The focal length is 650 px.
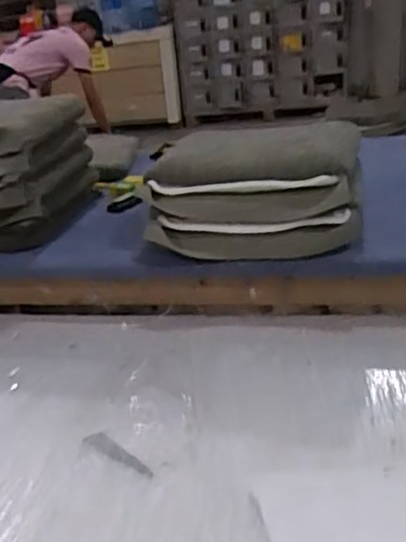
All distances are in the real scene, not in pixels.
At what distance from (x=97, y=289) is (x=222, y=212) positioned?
369 mm

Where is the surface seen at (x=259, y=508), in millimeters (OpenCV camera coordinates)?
(82, 342, 930)

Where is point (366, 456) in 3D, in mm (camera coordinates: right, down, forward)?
(246, 281, 996)

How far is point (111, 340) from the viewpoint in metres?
1.44

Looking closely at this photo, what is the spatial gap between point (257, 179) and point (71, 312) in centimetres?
57.1

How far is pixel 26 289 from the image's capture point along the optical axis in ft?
5.37

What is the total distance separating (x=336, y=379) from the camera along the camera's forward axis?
1200 millimetres

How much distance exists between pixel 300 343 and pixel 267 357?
0.08m

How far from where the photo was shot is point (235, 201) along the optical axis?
1.42m

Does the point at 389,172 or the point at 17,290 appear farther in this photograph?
the point at 389,172

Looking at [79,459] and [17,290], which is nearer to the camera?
[79,459]

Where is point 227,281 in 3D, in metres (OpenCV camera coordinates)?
(0.053, 0.023, 1.463)

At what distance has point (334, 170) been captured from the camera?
1344 millimetres

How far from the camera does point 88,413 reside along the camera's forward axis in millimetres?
1176

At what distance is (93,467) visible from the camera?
3.389ft

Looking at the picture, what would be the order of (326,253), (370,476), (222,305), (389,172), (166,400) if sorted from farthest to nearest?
(389,172), (222,305), (326,253), (166,400), (370,476)

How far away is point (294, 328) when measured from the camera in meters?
1.40

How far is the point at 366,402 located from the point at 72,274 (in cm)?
77.7

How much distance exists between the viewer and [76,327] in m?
1.52

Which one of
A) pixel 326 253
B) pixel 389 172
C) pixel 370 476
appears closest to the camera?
pixel 370 476

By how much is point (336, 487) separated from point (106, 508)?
34.1 cm

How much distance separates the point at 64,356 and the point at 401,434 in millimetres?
710

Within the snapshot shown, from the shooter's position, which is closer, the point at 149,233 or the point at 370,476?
the point at 370,476
